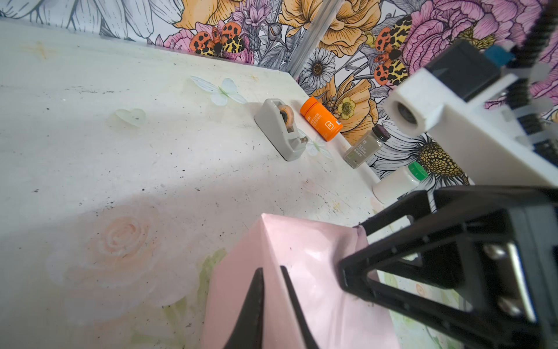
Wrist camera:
the paper at pixel (301,251) lateral offset from jaws:
0.7 inches to the right
forward reach from the jaw tips to the grey tape dispenser at pixel (280,129):
11.9 inches
the grey tape dispenser at pixel (280,129) sideways distance from gripper:
0.8 inches to the right
forward gripper travel left to the paper at pixel (301,251):
0.8 inches
